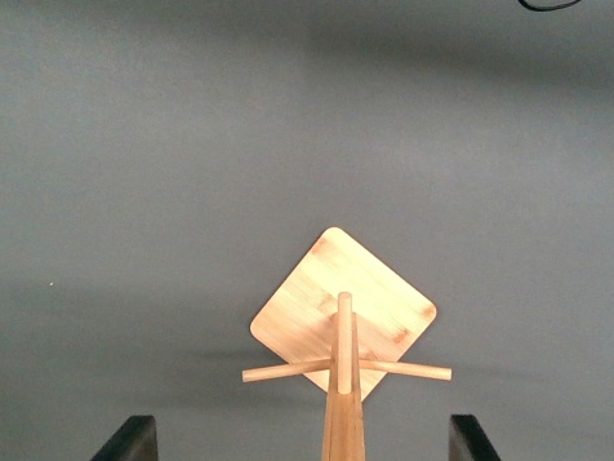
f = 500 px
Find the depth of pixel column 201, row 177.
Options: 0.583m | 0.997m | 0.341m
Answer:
0.583m
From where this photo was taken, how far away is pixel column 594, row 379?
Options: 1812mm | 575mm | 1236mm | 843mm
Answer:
575mm
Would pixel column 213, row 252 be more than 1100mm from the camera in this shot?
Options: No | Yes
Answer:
No
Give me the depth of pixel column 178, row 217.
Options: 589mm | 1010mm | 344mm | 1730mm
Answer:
589mm
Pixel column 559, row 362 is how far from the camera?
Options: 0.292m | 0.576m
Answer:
0.576m
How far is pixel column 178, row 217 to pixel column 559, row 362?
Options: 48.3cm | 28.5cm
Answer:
48.3cm
